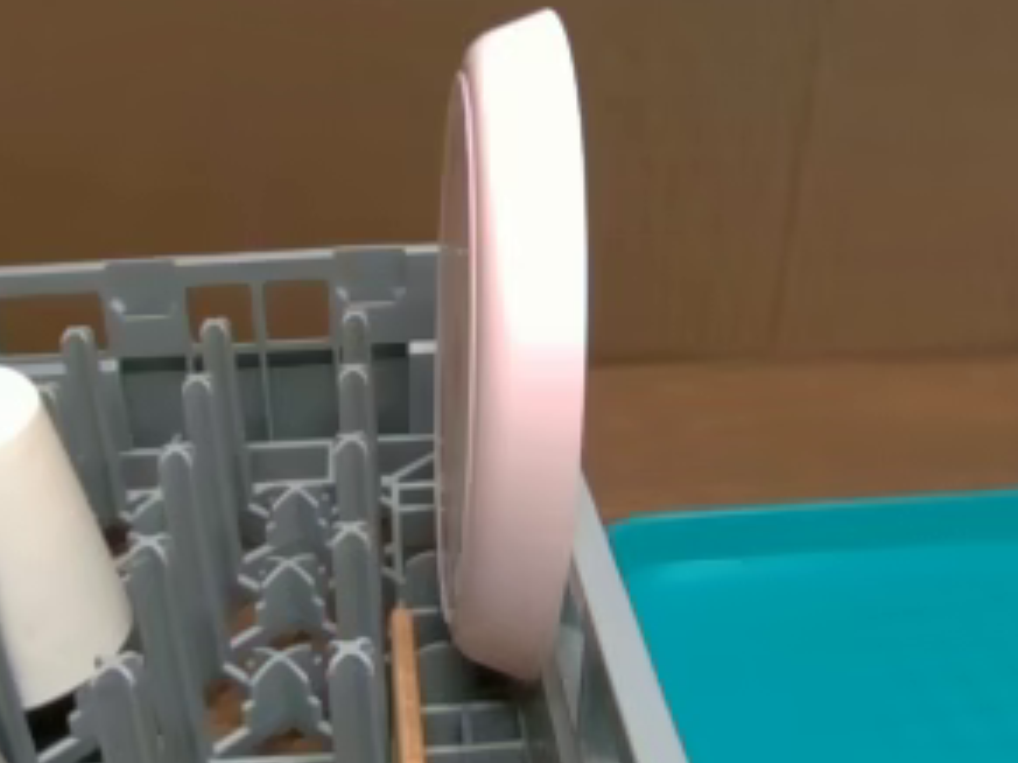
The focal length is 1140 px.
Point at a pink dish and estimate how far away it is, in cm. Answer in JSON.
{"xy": [512, 264], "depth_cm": 23.9}
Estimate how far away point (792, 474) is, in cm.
50.0
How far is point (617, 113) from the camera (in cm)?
54.4
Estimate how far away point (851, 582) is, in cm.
42.1
